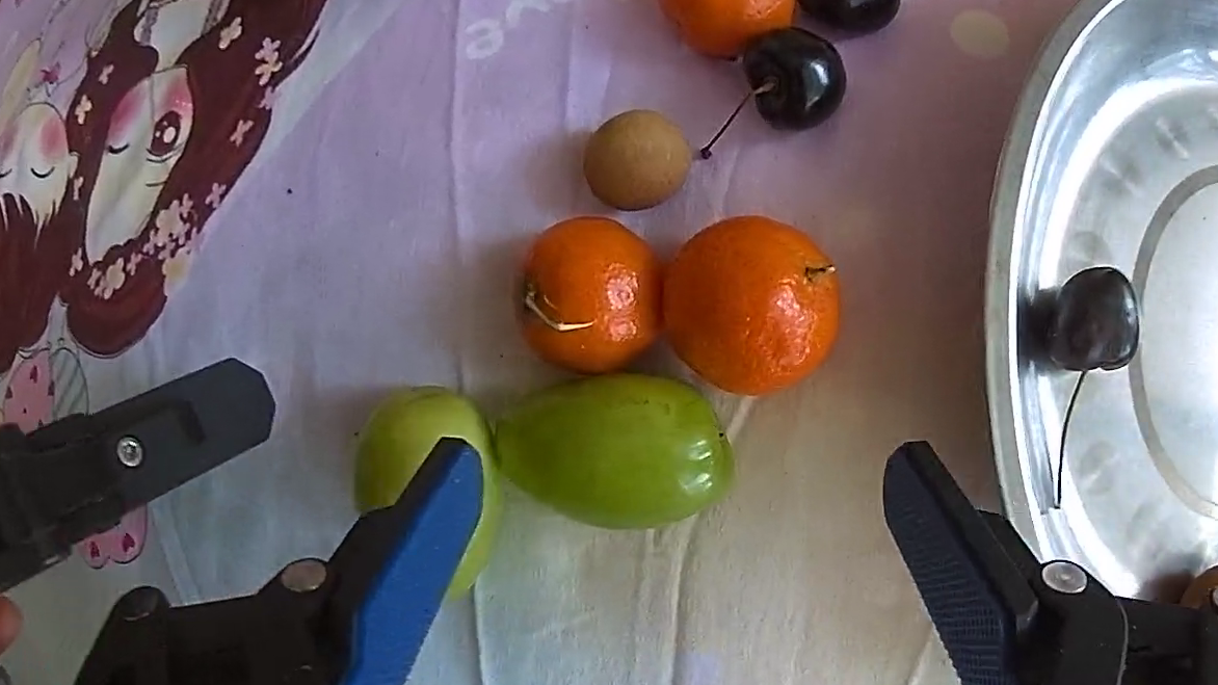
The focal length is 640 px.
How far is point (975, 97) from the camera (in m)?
0.162
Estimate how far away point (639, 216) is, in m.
0.166
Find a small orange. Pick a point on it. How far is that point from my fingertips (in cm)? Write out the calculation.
Where the fingertips would meet: at (683, 449), depth ≈ 12.9 cm
Small orange: at (749, 297), depth ≈ 13.0 cm
Forward = object depth − fingertip depth = 13.0 − 12.9 = 0.1 cm
Right of the fingertips ≈ 1.4 cm
Down from the fingertips ≈ -3.1 cm
Distance = √(forward² + right² + down²) = √(0.1² + 1.4² + (-3.1)²) = 3.4 cm
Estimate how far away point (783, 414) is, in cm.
15.2
